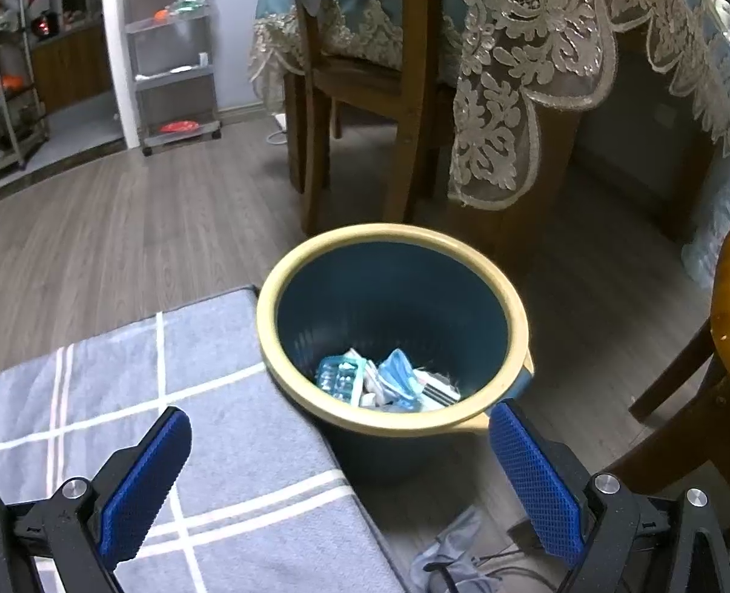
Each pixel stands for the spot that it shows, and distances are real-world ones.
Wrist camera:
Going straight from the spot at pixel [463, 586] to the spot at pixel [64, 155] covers 2.309 meters.
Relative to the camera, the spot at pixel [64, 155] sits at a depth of 1.414 meters.
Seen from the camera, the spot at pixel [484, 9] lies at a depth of 0.258 meters.
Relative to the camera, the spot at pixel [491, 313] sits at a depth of 0.391 meters.
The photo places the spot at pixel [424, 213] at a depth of 0.983 meters.
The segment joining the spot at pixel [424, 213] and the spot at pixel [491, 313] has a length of 0.639 meters.
